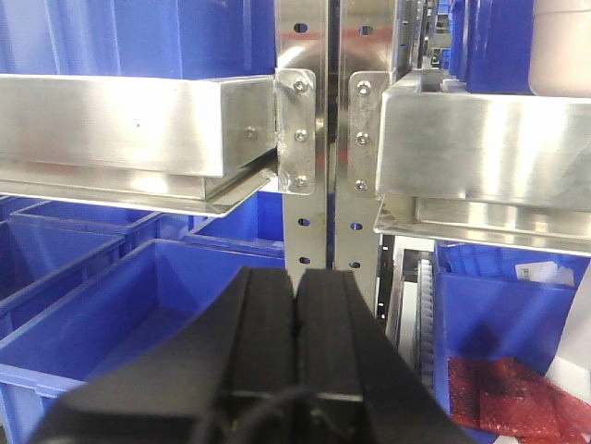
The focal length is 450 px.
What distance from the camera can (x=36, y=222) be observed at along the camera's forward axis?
116.4 centimetres

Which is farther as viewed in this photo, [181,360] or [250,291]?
[250,291]

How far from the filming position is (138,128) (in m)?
0.330

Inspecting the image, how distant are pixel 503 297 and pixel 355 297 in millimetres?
893

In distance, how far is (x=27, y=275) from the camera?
3.986 ft

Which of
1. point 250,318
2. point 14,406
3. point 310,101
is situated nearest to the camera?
point 250,318

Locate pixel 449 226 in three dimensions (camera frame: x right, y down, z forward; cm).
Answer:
(11.8, 1.7, 32.9)

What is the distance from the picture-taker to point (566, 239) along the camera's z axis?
1.028ft

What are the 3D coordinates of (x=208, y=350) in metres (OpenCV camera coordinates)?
(-0.012, 0.024, 0.075)

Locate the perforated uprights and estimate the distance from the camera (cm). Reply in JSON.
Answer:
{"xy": [315, 140], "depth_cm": 44.2}

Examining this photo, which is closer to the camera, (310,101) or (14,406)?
(310,101)

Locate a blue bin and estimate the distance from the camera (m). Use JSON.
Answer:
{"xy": [139, 38], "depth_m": 0.408}

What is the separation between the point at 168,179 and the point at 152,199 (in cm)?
2.3

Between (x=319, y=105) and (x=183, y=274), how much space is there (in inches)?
28.23

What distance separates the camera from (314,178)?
46.4 cm

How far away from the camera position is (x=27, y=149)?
0.362 metres

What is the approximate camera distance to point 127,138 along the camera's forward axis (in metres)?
0.334

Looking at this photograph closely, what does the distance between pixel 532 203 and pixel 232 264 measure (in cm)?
79.0

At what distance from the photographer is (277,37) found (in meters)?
0.418

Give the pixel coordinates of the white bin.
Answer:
(564, 45)
